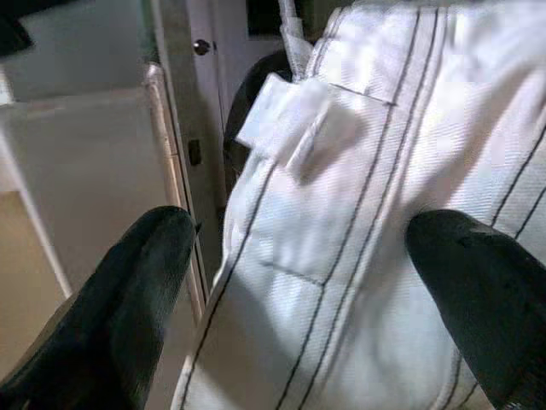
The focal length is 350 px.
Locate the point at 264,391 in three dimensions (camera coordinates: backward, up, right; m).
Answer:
(-0.101, -0.056, -0.002)

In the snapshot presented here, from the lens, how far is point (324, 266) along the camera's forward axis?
9.8 centimetres

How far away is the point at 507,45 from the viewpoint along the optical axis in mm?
105

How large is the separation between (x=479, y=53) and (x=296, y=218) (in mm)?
74

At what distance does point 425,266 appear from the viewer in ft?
0.305

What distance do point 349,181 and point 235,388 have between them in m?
0.069

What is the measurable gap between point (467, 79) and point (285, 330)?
9.0 centimetres

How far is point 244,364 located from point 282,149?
6.3 cm

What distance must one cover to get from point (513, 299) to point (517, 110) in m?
0.059

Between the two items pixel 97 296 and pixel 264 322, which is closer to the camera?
pixel 97 296

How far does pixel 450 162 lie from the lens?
9.7cm

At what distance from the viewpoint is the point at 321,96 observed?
10.1cm

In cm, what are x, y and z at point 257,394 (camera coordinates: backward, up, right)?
(-10.1, -5.6, -0.5)

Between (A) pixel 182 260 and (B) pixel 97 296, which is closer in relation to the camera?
(B) pixel 97 296

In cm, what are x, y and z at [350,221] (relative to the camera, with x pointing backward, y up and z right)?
(-9.8, -0.6, 2.2)

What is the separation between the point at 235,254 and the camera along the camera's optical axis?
10.3 centimetres

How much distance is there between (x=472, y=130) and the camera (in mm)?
97

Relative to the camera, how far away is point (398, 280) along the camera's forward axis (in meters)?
0.103

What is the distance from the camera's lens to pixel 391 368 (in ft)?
0.340

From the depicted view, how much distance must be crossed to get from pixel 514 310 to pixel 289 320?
0.055 meters
